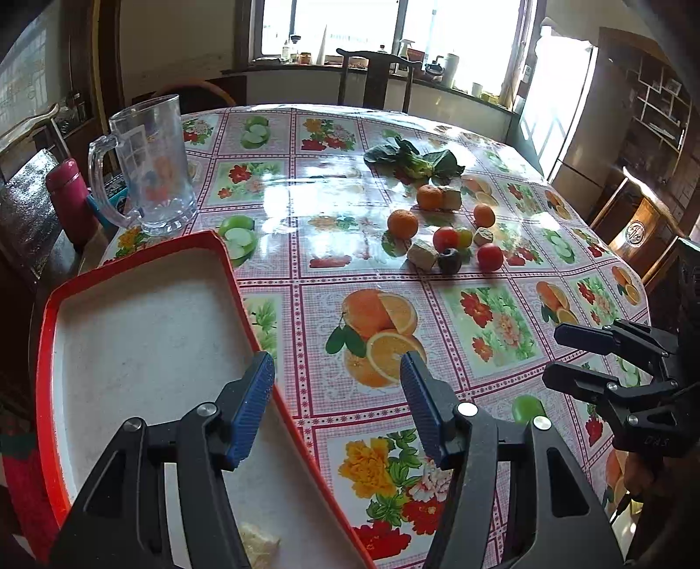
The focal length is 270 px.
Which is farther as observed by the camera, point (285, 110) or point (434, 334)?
point (285, 110)

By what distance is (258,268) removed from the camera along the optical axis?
0.802ft

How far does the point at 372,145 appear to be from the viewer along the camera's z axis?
42.5cm

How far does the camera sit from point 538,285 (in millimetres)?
277

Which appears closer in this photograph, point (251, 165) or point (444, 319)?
point (444, 319)

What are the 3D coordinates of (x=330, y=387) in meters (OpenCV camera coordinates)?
(-0.004, 0.071, 0.181)

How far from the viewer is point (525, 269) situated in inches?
11.49

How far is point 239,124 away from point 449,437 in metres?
0.499

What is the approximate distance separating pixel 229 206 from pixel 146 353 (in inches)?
8.04

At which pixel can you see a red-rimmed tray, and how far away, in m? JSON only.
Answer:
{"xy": [131, 315], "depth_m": 0.189}

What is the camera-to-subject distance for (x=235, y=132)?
14.86 inches

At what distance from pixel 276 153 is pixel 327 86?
1257 millimetres

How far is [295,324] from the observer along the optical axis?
212 mm

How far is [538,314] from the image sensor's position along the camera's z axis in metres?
0.245

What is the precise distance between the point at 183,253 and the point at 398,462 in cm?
25.1

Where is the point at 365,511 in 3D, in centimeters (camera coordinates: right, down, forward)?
(1.8, 14.2, 12.5)

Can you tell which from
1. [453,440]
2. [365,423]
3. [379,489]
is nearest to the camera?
[453,440]

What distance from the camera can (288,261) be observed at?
0.255 meters
